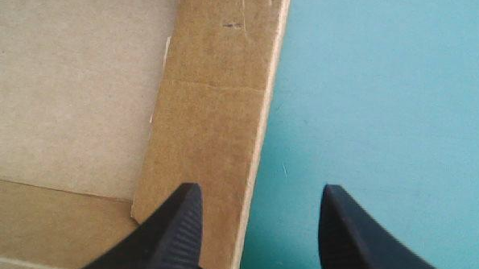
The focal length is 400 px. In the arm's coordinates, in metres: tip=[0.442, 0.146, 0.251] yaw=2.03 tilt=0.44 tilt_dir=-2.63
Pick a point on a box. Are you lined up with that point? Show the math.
Box: at (95, 151)
Where the gripper would land: (262, 170)
Error right in the picture ≈ -0.114 m
Error up in the picture ≈ 0.013 m
Picture right, in the arm's axes = (cos(yaw), sin(yaw)) = (cos(2.03), sin(2.03)) = (-0.443, 0.896)
Picture up, in the arm's axes = (-sin(yaw), cos(yaw)) = (-0.896, -0.443)
Move = error right · picture right + error up · picture up = -0.114 · (-0.443, 0.896) + 0.013 · (-0.896, -0.443) = (0.039, -0.108) m
Goal = tip + move = (0.442, 0.146) + (0.039, -0.108) = (0.481, 0.038) m
Length of the move = √(0.039² + (-0.108)²) = 0.115 m
Lined up (within 0.02 m)? 0.115 ≥ 0.02, so no
